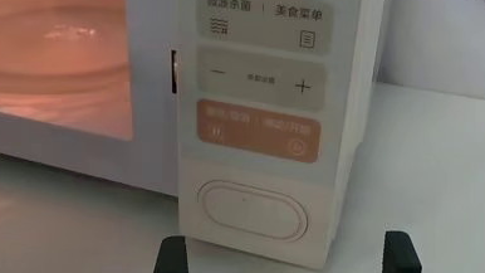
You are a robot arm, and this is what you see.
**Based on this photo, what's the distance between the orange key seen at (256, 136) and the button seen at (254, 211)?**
approx. 4 cm

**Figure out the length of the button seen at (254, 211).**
approx. 6 cm

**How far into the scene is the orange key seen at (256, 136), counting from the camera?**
approx. 23 cm

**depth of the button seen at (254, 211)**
approx. 25 cm

